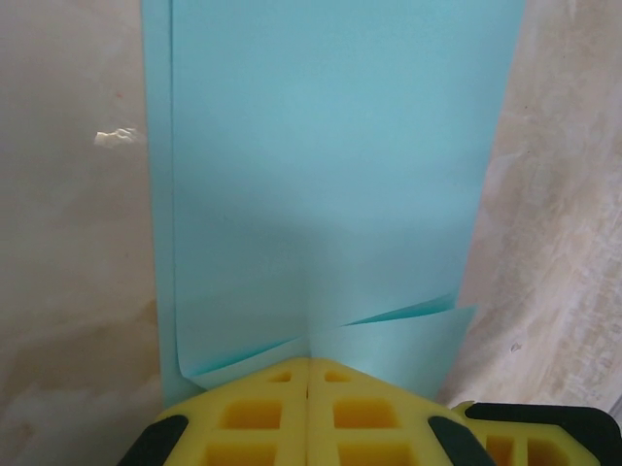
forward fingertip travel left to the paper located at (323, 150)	9 mm.
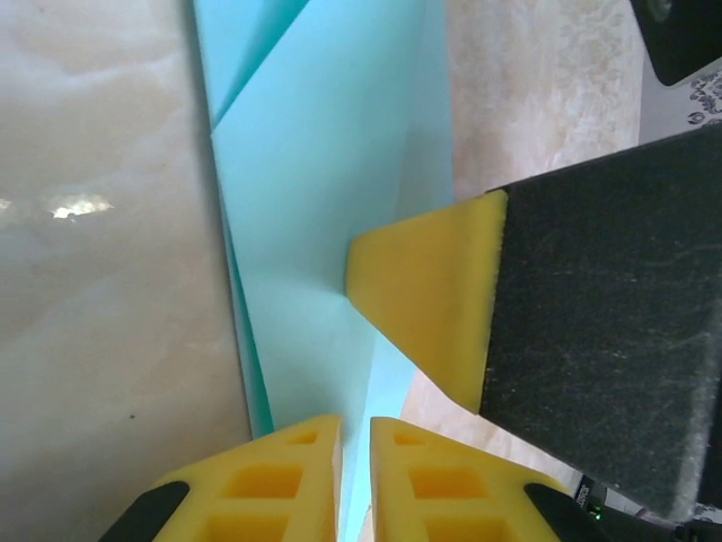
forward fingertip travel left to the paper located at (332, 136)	35 mm.
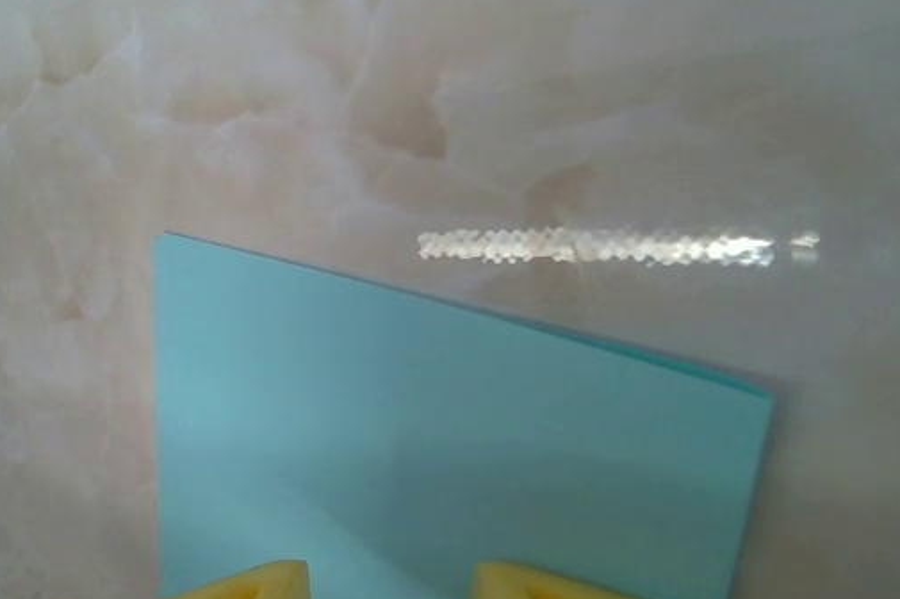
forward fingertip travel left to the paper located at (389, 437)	11 mm.
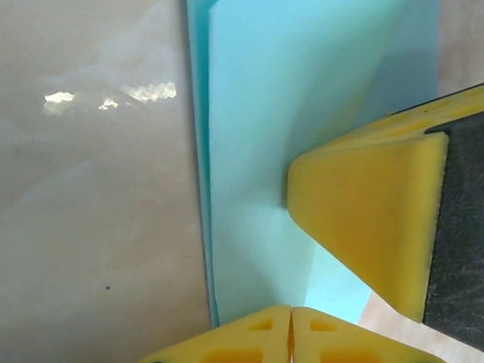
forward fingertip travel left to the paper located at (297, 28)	27 mm.
